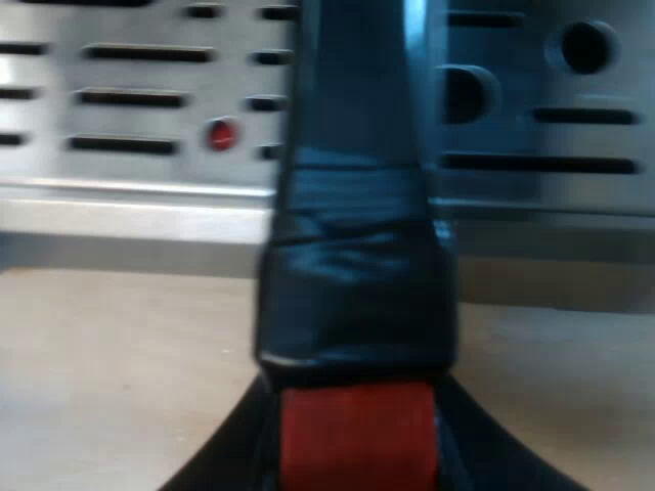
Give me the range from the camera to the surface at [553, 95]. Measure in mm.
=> Approximately 200 millimetres.
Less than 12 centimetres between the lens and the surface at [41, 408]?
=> No.
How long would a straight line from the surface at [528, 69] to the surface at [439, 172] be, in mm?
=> Approximately 45 millimetres.
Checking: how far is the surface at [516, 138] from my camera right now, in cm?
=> Approximately 19.8 centimetres.
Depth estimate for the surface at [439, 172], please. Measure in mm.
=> Approximately 197 millimetres.
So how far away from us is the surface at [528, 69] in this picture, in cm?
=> Approximately 20.3 centimetres.
